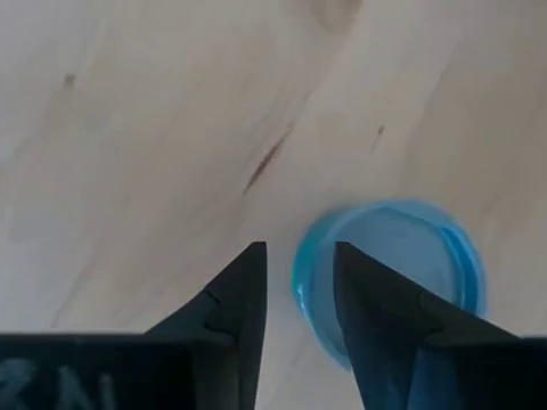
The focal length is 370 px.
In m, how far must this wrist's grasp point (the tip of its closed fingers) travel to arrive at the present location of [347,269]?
0.021

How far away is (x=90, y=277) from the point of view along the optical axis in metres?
0.146

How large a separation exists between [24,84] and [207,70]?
2.97 inches

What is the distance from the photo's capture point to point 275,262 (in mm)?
155

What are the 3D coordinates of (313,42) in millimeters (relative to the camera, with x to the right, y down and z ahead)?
(18, -71, 161)

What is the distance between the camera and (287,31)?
0.160m

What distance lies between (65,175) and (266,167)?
0.270ft

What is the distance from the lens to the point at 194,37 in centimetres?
15.5

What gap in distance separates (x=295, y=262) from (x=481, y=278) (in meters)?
0.079

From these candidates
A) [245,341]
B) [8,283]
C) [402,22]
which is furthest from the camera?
[402,22]

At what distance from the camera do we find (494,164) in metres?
0.169

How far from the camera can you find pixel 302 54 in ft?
0.526

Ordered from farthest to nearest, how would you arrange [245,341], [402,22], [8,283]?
[402,22], [8,283], [245,341]

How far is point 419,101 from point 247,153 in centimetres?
8.0

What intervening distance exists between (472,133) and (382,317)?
12.8 cm

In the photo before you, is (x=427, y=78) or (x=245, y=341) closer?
(x=245, y=341)

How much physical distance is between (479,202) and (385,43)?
82mm

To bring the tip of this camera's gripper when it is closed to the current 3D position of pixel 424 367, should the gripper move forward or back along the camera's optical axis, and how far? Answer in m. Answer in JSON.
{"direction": "back", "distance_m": 0.050}

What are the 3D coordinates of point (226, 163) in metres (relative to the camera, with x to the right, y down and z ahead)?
(-0.020, -0.017, 0.154)

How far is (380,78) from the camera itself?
0.164m

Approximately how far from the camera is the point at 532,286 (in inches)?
6.62

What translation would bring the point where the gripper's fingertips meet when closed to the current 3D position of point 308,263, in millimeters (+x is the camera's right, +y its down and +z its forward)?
(8, 6, 42)

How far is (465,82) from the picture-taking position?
0.169 metres

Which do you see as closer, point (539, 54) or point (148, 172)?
point (148, 172)

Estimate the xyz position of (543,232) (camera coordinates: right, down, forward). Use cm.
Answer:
(12.1, 1.3, 17.0)

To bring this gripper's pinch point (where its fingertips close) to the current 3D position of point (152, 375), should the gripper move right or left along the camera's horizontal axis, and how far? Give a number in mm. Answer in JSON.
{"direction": "left", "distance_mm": 17}

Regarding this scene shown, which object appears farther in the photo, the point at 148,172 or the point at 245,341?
the point at 148,172
